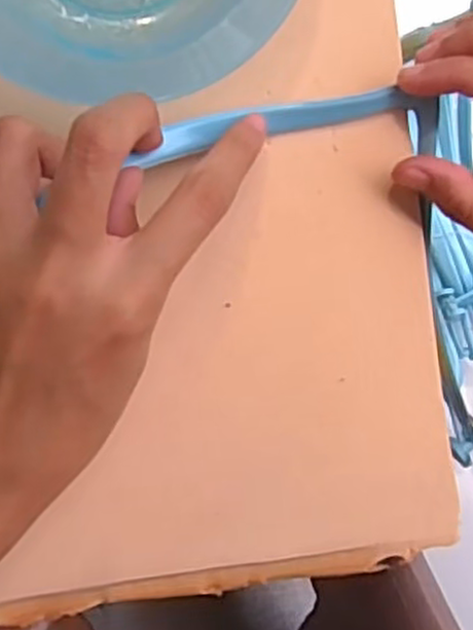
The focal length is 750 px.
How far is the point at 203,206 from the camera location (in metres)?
0.22

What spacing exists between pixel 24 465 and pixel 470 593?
16.56 inches

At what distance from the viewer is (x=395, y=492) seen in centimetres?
27.4

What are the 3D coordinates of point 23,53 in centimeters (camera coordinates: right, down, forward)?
(-6.7, -8.2, 22.8)

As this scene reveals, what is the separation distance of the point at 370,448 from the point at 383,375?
0.087 feet

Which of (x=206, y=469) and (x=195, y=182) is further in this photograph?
(x=206, y=469)

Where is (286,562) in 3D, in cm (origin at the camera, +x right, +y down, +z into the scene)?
(1.8, 8.7, 27.4)

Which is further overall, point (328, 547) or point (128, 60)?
point (328, 547)

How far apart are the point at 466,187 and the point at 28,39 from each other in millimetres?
152

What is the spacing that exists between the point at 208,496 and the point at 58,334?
0.304 feet

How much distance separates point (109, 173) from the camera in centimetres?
19.8

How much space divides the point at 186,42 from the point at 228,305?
91 millimetres

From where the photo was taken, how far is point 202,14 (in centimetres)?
24.1

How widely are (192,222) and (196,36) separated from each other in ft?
0.22

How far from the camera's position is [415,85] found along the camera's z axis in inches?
9.69

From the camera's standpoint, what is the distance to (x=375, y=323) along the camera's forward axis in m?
0.27

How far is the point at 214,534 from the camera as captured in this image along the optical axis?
0.893 ft

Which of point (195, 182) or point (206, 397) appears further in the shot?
point (206, 397)

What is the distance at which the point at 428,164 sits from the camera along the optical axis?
0.25 m

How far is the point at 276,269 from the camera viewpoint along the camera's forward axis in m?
0.27

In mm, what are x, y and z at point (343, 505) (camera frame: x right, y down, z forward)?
(38, 67, 274)
